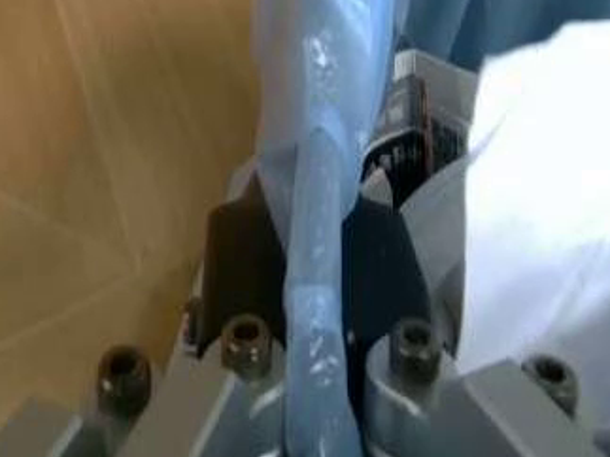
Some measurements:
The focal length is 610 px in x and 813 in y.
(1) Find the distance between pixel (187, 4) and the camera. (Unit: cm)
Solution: 37.3 cm
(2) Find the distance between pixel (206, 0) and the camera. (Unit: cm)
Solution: 37.7 cm
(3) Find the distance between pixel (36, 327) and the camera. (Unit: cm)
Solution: 31.4 cm
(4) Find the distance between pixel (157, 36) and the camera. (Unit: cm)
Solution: 36.3 cm
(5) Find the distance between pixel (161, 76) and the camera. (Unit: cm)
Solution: 36.0 cm
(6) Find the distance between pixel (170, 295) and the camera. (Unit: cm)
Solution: 33.9 cm
